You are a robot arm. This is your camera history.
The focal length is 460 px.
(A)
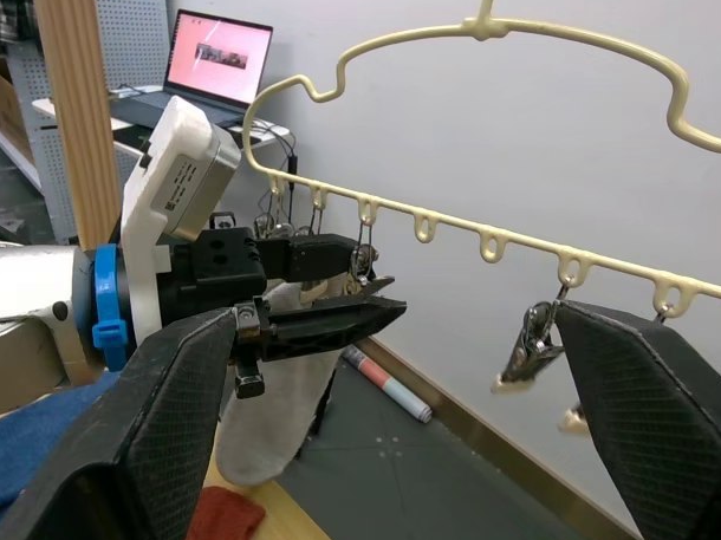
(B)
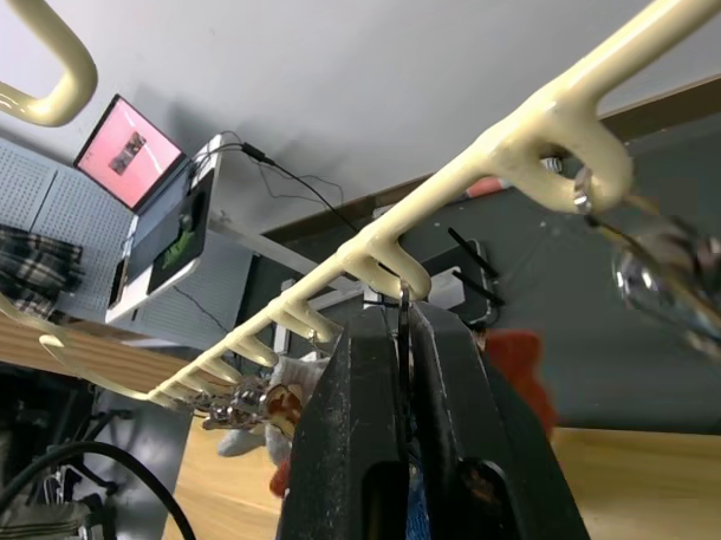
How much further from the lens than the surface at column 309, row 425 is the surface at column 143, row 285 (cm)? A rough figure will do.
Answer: Around 104 centimeters deeper.
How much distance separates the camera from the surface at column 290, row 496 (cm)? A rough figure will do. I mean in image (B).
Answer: About 6 centimeters from the camera.
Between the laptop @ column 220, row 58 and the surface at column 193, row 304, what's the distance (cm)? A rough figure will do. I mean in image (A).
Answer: It's about 121 centimeters.
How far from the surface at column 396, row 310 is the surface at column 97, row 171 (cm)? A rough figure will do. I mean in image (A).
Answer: Straight line: 37 centimeters.
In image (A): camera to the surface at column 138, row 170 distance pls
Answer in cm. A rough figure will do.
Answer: Looks like 18 centimeters.
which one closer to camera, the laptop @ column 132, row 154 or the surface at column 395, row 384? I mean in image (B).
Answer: The surface at column 395, row 384 is the nearer one.
